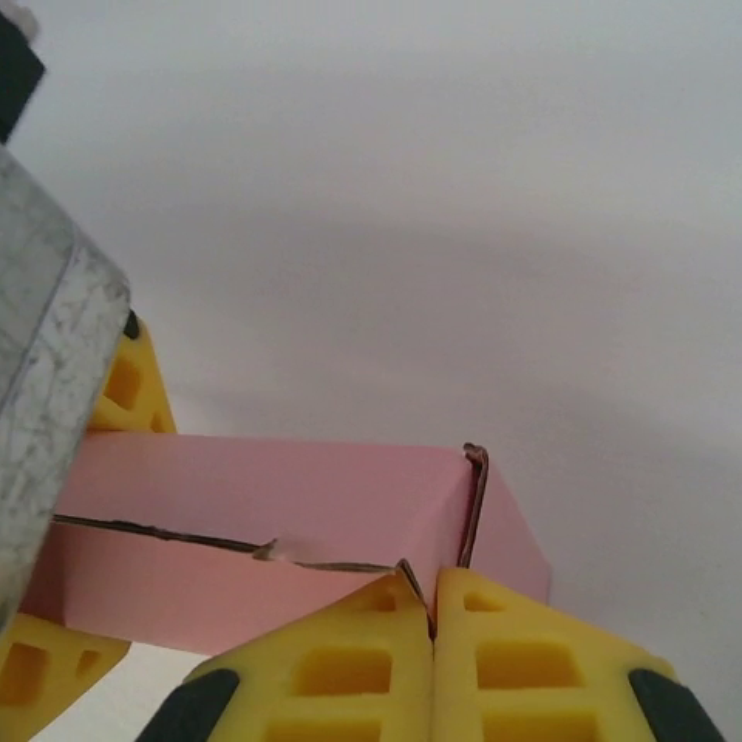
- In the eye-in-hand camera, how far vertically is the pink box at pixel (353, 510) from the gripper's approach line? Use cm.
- up 1.4 cm
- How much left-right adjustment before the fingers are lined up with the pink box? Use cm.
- left 1.2 cm
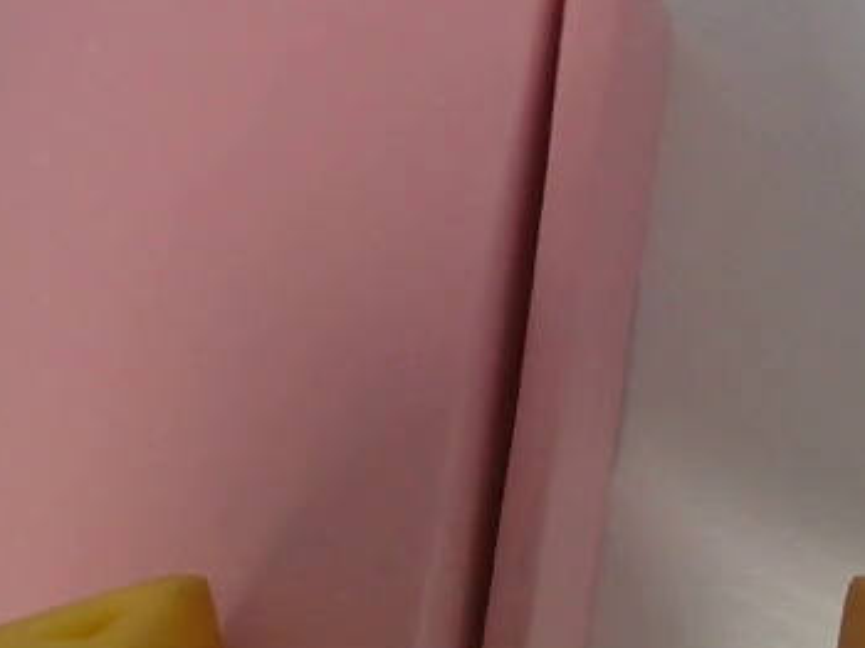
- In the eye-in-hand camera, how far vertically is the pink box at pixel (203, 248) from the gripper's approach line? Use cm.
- up 2.8 cm
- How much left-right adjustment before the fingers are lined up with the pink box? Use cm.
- left 3.5 cm
